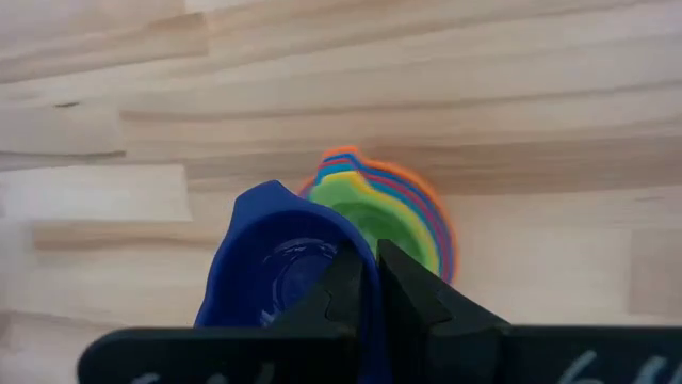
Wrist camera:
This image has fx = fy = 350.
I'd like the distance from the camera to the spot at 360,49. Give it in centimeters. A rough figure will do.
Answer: 20 centimeters
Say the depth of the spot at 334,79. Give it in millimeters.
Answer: 207 millimeters
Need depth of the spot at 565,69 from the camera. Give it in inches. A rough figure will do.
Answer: 7 inches
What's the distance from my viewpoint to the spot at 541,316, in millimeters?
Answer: 194 millimeters
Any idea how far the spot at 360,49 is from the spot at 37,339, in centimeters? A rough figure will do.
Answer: 40 centimeters
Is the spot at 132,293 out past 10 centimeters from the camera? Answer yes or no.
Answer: yes
